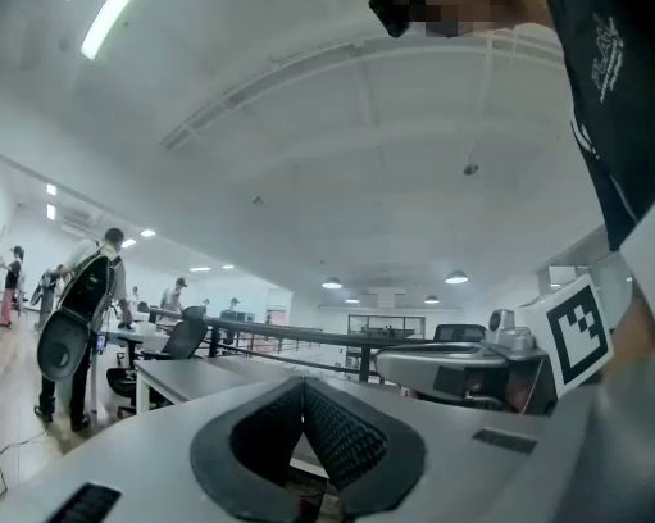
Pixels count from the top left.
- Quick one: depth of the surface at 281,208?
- 399 cm
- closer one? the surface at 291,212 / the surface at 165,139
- the surface at 165,139
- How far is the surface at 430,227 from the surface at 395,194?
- 116 cm
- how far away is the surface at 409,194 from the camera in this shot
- 327 cm
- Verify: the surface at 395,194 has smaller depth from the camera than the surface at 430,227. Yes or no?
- yes
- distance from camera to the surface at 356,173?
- 311 cm
